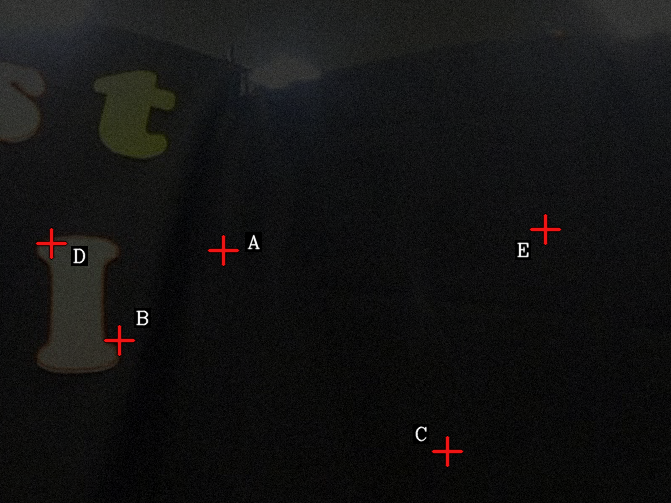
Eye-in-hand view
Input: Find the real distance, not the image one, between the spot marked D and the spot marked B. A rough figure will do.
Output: approx. 0.27 metres
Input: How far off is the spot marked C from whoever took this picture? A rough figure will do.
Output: approx. 0.76 metres
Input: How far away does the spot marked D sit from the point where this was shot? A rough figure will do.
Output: approx. 0.96 metres
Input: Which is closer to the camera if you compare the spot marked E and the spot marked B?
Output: the spot marked E
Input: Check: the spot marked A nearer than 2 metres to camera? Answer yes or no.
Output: yes
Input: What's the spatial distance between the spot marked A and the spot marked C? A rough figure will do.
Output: approx. 0.66 metres
